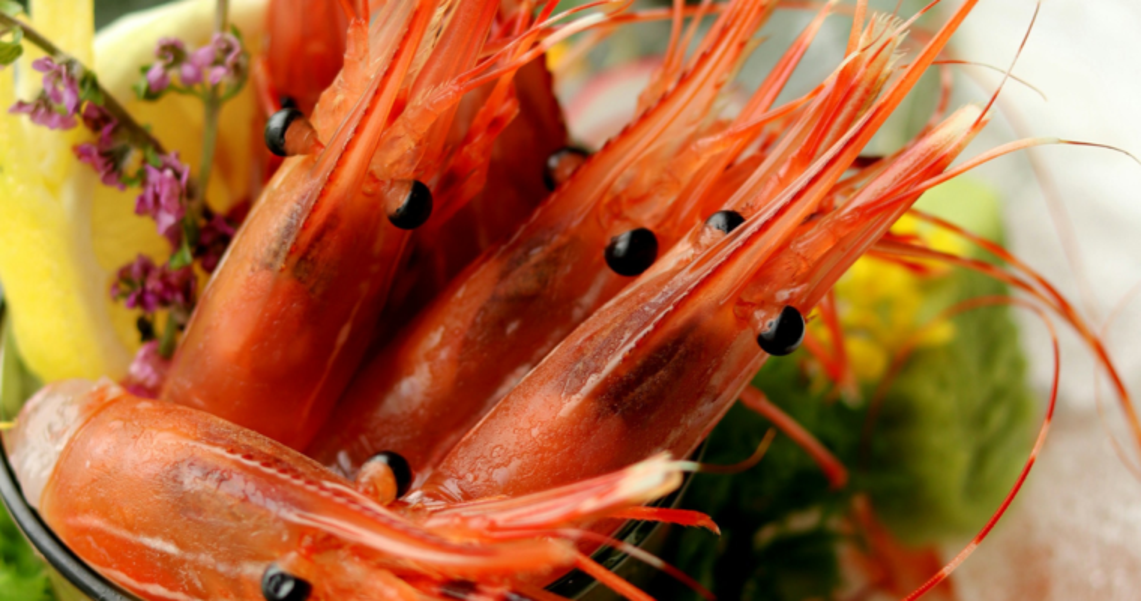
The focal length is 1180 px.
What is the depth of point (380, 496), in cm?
12.5
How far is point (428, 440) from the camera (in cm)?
14.7
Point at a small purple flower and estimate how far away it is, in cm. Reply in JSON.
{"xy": [165, 196], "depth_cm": 15.4}
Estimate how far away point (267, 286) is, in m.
0.142
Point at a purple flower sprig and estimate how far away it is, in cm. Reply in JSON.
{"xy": [195, 68], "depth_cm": 16.0}
